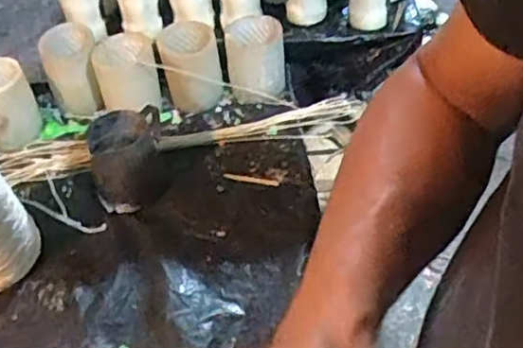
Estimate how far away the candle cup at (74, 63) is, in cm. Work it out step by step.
Edge pixels: (67, 22), (79, 116)
Actual size ~ 14.9 cm
Size in pixels = sqrt((79 - 67)**2 + (116 - 22)**2) = 95 px
Focal length ~ 630 px
Depth = focal length * actual size / size in pixels = 630 * 14.9 / 95 = 98.8 cm
